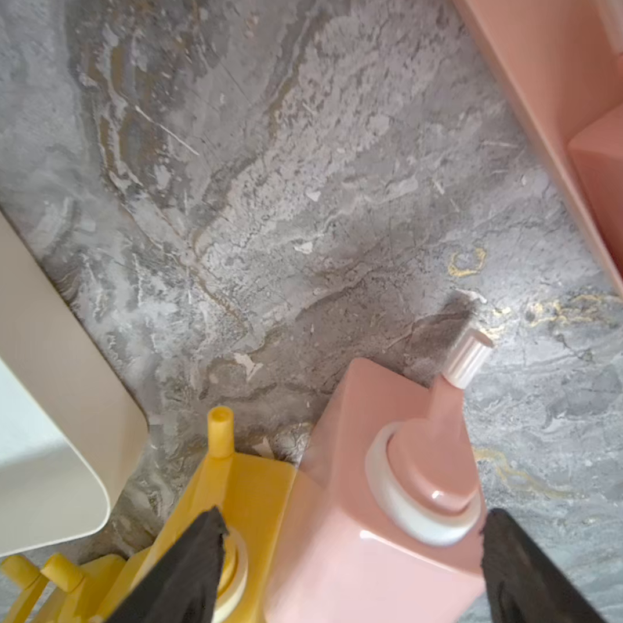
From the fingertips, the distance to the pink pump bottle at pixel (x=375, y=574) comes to 2.2cm.
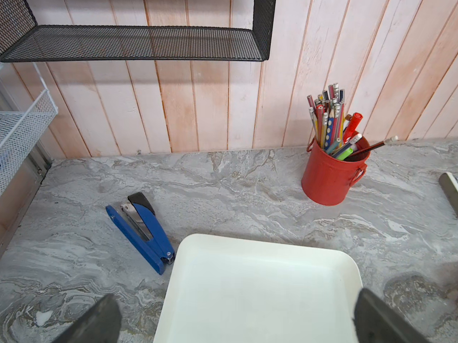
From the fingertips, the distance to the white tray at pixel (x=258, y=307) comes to 28.4cm.
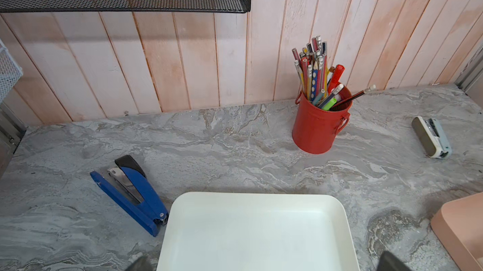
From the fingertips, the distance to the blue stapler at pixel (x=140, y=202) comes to 32.7cm.
